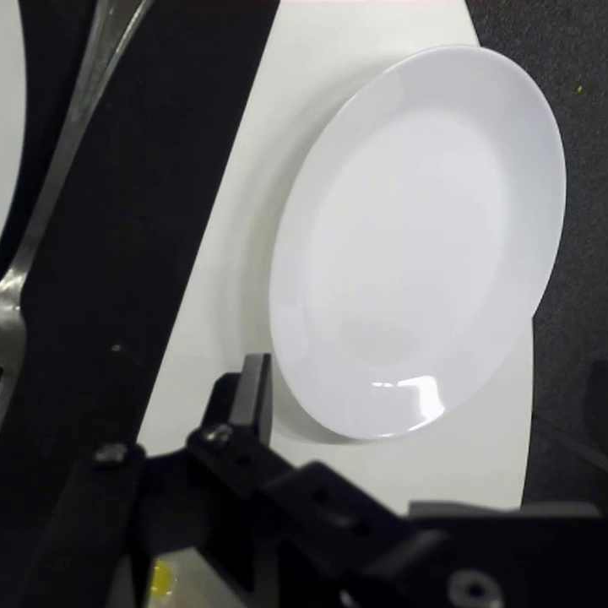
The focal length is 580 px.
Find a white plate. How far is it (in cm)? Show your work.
Position in the image: (420, 230)
Opposite edges: (332, 430), (500, 56)
Size in the image = √((500 − 332)² + (430 − 56)²) = 410 px
True size ≈ 18.9 cm
Depth = focal length × true size ÷ size in the image = 580 × 18.9 ÷ 410 = 26.7 cm
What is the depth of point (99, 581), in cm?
7.8
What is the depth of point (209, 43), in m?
0.20
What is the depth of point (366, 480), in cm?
33.6
